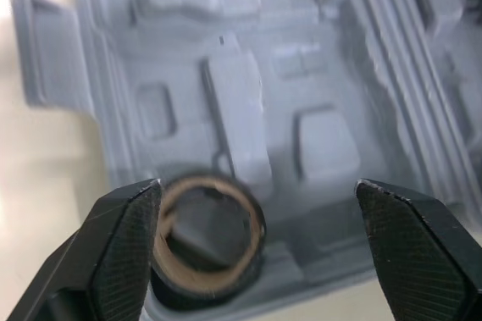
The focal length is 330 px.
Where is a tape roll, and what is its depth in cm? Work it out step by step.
Location: (184, 287)
Edge pixels: (201, 307), (218, 174)
Size in the image = sqrt((218 - 201)**2 + (307 - 174)**2) = 134 px
True size ~ 4.7 cm
Distance from the camera = focal length * true size / size in the image = 330 * 4.7 / 134 = 11.6 cm
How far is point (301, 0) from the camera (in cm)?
15.0
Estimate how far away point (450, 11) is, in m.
0.15
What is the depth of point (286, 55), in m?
0.14
